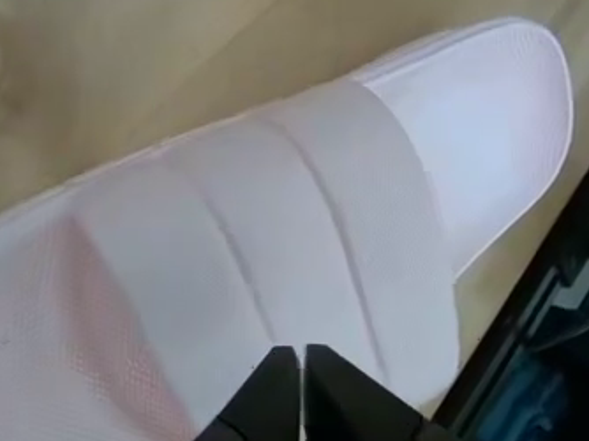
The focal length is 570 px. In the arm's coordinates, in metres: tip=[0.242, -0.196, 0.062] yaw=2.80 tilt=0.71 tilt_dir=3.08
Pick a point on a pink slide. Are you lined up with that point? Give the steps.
Pink slide: pixel (226, 281)
Going straight down, the gripper lands at: (120, 309)
Offset right in the picture ~ -0.006 m, ignoring height (the point only appears right of the landing spot because of the viewpoint)
Offset up in the picture ~ 0.016 m
Picture right, in the arm's axes = (cos(yaw), sin(yaw)) = (cos(2.80), sin(2.80)) = (-0.942, 0.335)
Picture up, in the arm's axes = (-sin(yaw), cos(yaw)) = (-0.335, -0.942)
Move = offset right * picture right + offset up * picture up = -0.006 * (-0.942, 0.335) + 0.016 * (-0.335, -0.942) = (0.000, -0.017) m
Target = tip + move = (0.242, -0.196) + (0.000, -0.017) = (0.242, -0.213) m
Distance to move = sqrt(0.000**2 + (-0.017)**2) = 0.017 m
Lined up (within 0.02 m)? 0.017 < 0.02, so yes
